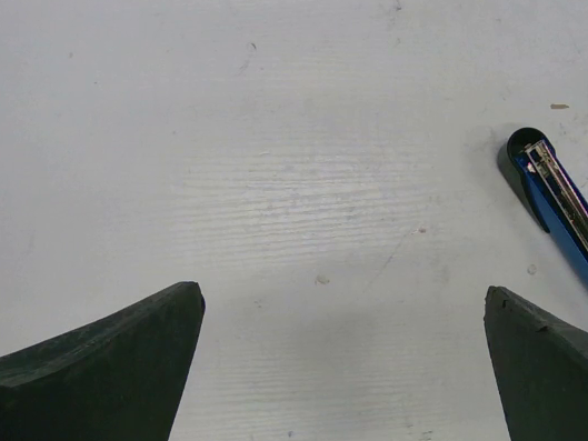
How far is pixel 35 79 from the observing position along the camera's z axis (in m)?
0.321

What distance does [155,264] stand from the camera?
31.0 cm

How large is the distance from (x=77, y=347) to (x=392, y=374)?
23.8cm

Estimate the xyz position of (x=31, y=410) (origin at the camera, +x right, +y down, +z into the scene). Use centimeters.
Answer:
(-3.9, 2.9, 7.7)

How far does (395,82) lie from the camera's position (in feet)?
1.011

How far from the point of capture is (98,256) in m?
0.313

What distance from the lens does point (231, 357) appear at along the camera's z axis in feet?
0.998

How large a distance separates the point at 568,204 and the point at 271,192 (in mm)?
183

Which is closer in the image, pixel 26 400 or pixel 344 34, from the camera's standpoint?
pixel 26 400

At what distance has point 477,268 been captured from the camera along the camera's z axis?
0.977 ft

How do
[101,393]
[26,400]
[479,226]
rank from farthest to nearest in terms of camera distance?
[479,226], [101,393], [26,400]

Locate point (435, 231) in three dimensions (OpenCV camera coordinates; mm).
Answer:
(91, 7, 301)

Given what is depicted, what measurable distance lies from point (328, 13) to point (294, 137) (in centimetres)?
8.3

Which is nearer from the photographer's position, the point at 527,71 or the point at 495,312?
the point at 495,312

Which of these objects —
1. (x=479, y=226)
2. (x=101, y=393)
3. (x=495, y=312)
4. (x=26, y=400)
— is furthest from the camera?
(x=479, y=226)

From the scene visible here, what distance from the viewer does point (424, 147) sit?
1.000ft

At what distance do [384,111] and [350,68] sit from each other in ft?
0.115

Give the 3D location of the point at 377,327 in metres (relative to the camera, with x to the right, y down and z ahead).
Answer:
(0.054, 0.068, 0.300)

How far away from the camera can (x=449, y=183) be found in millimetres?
302

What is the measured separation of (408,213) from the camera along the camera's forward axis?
0.993ft

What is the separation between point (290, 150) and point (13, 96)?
0.172 meters

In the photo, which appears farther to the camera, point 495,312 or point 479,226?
point 479,226

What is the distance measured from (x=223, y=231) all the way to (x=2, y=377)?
0.752 feet
